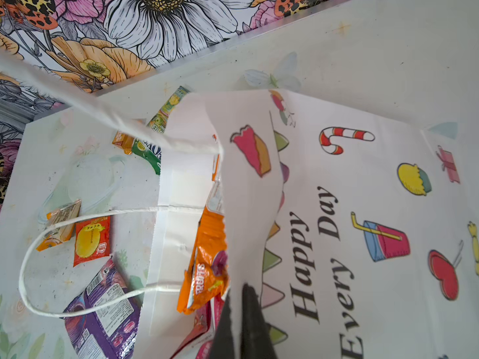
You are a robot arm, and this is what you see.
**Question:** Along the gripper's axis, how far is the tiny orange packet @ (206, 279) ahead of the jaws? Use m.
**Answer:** Around 0.037 meters to go.

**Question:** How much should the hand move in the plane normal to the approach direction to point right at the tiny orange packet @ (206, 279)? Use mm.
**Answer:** It's 21 millimeters to the left and 33 millimeters down in the gripper's frame.

